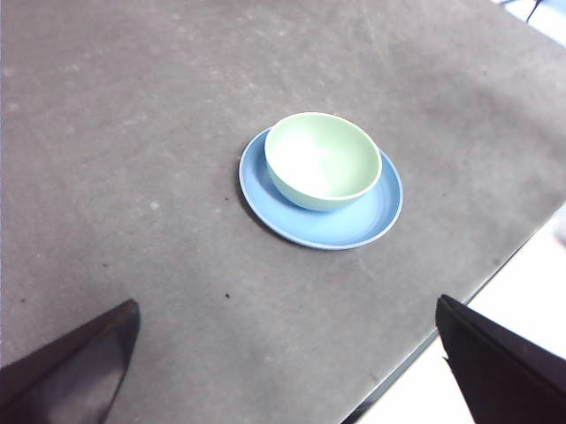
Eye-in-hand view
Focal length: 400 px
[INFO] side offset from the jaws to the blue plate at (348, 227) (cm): right 6.7
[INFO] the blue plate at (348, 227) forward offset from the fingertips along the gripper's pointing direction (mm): 323
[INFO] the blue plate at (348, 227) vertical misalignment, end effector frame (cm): down 10.8
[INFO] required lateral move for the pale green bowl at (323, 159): right
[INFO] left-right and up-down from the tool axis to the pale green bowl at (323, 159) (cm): right 4.2 and down 4.6
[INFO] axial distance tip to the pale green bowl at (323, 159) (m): 0.402
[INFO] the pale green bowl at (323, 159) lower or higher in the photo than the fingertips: higher
